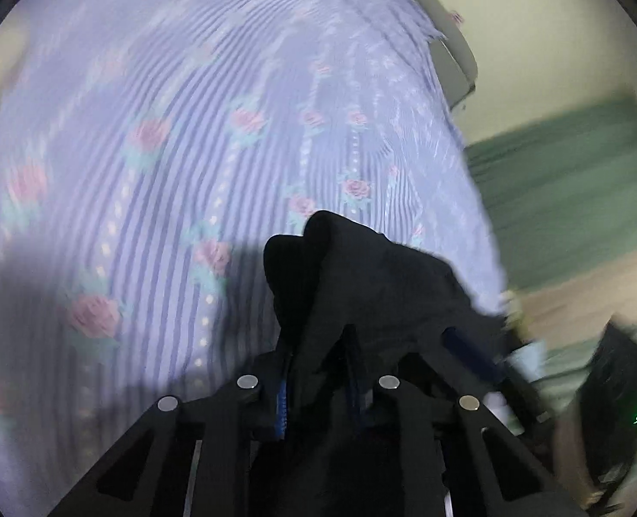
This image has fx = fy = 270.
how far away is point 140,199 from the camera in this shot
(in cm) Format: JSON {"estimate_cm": 9.3}
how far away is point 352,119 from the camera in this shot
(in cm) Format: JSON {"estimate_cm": 23.0}
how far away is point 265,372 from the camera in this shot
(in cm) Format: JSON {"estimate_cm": 8.7}
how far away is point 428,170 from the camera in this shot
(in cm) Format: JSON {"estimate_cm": 38.6}
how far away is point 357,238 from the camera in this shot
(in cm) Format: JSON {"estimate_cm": 13.4}
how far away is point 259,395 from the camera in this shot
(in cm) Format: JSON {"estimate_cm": 7.6}
